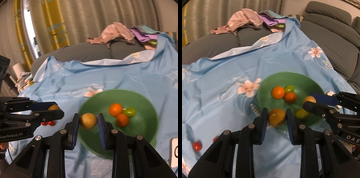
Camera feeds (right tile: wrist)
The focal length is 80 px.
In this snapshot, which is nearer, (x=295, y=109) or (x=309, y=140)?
(x=309, y=140)

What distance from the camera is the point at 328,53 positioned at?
0.51 m

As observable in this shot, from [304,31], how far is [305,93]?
0.65 metres

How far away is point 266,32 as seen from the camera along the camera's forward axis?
0.54 m

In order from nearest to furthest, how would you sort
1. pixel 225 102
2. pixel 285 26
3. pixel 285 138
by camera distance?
1. pixel 285 138
2. pixel 225 102
3. pixel 285 26

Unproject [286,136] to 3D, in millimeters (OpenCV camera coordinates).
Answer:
(36, 121, 187)

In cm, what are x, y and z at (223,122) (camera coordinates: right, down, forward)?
(-15.7, 10.7, 22.7)

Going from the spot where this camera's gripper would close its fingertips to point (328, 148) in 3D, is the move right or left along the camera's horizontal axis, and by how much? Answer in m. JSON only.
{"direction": "right", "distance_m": 0.033}

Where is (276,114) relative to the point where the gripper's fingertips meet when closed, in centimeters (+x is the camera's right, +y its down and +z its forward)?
(-0.4, -0.3, -2.3)

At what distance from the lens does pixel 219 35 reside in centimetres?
38.2

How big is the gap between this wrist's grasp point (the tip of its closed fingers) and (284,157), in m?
0.13

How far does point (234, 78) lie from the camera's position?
358 millimetres

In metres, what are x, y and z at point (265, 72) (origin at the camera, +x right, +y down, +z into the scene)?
(-0.027, -0.080, 0.394)

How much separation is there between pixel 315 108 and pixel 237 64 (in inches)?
17.38

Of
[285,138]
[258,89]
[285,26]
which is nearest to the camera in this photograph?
[285,138]

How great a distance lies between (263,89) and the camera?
25.4 cm

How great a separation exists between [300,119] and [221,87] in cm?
32.5

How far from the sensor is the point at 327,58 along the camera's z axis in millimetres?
473

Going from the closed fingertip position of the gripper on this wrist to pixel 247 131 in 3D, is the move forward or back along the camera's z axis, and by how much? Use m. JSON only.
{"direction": "back", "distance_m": 0.060}

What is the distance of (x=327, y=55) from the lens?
51.6cm

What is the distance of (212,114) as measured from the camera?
23.4 cm

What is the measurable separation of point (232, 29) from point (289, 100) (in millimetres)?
545

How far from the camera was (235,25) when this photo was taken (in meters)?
0.39

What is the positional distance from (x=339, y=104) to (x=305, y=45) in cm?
63.1

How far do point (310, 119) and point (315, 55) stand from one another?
50.9 centimetres

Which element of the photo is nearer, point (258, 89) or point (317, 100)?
point (317, 100)

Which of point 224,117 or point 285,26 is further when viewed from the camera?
point 285,26
